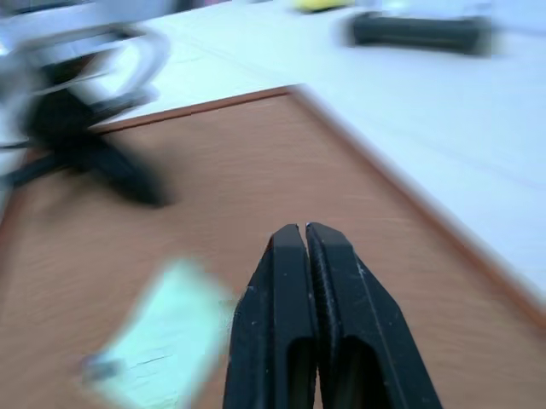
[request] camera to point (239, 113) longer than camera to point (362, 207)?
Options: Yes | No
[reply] Yes
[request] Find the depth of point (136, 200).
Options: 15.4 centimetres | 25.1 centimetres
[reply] 25.1 centimetres
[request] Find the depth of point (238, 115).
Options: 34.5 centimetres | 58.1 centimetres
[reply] 34.5 centimetres
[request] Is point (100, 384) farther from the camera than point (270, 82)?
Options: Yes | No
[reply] No
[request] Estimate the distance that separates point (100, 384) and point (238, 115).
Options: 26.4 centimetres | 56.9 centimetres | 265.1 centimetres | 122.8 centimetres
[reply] 26.4 centimetres
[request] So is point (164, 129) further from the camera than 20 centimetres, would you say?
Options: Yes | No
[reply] Yes
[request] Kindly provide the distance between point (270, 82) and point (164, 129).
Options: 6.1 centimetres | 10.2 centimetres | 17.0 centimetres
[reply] 17.0 centimetres
